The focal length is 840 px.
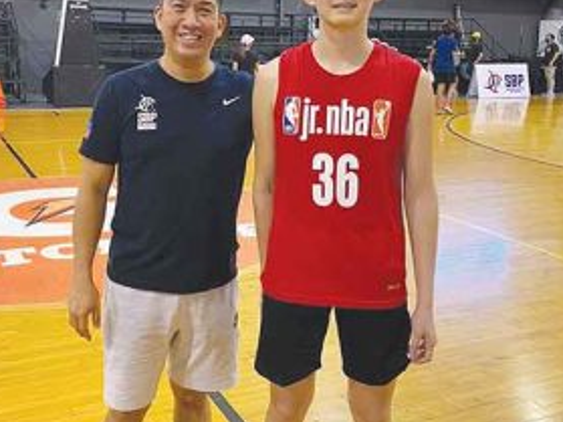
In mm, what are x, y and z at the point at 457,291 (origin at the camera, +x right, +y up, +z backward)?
(1098, -508, -5280)

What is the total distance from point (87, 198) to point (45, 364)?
193 centimetres

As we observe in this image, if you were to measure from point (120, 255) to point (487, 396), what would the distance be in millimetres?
2103

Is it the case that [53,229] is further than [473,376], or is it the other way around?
[53,229]

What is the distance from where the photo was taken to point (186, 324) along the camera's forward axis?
234cm

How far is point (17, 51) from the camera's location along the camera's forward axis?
17615mm

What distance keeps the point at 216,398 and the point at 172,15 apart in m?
2.00

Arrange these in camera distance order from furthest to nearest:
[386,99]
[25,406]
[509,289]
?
[509,289] → [25,406] → [386,99]

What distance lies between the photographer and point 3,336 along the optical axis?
4.35 metres

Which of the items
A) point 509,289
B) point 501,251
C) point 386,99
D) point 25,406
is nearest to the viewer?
point 386,99

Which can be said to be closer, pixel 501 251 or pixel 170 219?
pixel 170 219

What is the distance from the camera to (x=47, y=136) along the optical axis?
479 inches

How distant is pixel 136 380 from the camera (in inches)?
91.5

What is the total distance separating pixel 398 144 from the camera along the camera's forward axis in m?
2.14

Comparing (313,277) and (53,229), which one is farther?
(53,229)

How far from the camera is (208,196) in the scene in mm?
2278

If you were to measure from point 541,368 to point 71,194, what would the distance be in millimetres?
5061

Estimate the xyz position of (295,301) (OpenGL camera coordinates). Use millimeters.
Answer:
(36, -237, -2181)

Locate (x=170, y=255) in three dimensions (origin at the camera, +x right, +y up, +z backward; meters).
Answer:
(-0.30, -0.12, -2.27)

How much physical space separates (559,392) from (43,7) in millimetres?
16718

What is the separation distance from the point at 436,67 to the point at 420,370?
14.0 metres

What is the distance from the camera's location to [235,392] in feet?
12.4

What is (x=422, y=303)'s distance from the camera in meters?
2.21
